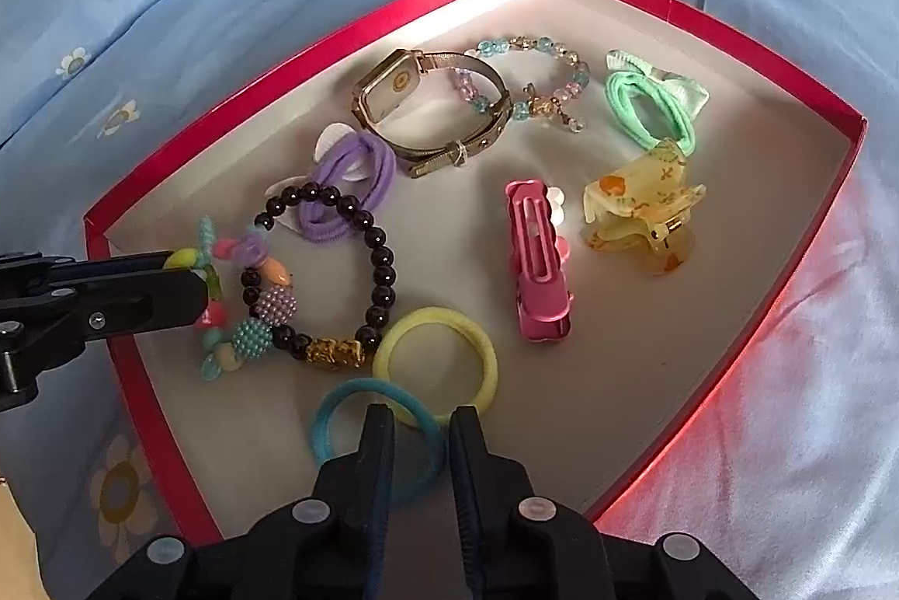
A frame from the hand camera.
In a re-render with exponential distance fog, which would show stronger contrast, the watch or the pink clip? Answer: the pink clip
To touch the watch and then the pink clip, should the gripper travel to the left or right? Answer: right
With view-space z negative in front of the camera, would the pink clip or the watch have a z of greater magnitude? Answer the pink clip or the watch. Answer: the watch
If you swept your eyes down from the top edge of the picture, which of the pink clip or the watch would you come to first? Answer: the watch
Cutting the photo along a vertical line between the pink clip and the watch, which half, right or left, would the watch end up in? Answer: left
